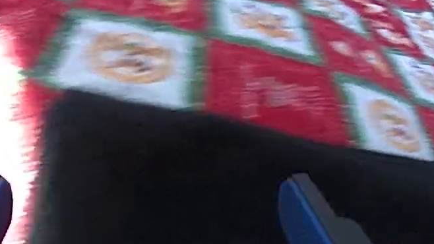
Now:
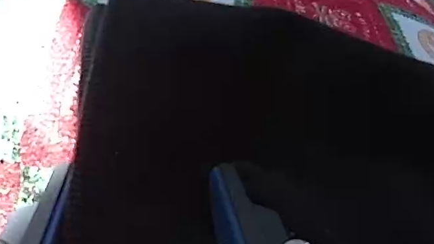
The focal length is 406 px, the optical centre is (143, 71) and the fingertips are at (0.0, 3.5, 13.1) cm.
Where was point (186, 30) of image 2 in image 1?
[128, 139]
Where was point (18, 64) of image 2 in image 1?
out of view
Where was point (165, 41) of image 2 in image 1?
[108, 151]
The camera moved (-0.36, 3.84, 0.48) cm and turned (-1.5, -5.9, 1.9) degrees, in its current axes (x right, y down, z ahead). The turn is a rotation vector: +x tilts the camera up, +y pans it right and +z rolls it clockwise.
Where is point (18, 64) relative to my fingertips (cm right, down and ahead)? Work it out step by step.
Same point in image 1: out of view, so can't triangulate
Depth ≈ 17.4 cm
Right of the camera = (x − centre x) × depth / focal length = (18 − 143) × 17.4 / 406 = -5.4 cm
Down from the camera = (y − centre y) × depth / focal length = (64 − 71) × 17.4 / 406 = -0.3 cm
From the fingertips = (right, down, depth) − fingertips = (-5.4, -0.3, 17.4) − (0.0, 3.5, 13.1) = (-5.4, -3.8, 4.3) cm
Is that point where the fingertips would close? no
